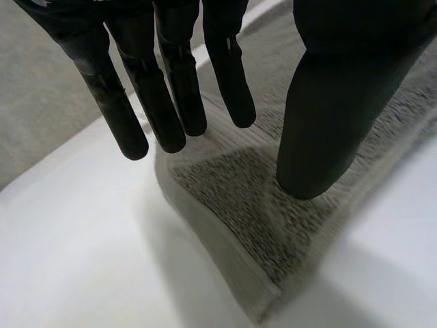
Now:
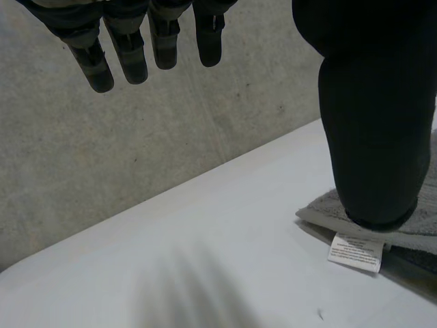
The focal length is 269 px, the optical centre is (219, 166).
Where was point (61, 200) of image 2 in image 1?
[32, 116]
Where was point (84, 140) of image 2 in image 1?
[33, 47]
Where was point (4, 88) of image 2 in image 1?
out of view
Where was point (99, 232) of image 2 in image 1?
[81, 139]
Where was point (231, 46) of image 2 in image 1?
out of view
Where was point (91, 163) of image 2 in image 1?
[50, 72]
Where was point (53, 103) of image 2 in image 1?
out of view
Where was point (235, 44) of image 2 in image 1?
out of view
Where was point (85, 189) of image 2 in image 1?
[53, 101]
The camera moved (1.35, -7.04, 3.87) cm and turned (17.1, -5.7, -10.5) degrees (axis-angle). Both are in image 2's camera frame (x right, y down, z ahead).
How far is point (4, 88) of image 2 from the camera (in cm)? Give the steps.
In image 1: out of view, so can't triangulate
Estimated depth ≈ 52.8 cm
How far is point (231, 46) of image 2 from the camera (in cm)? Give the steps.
In image 1: out of view, so can't triangulate
Estimated depth ≈ 68.8 cm
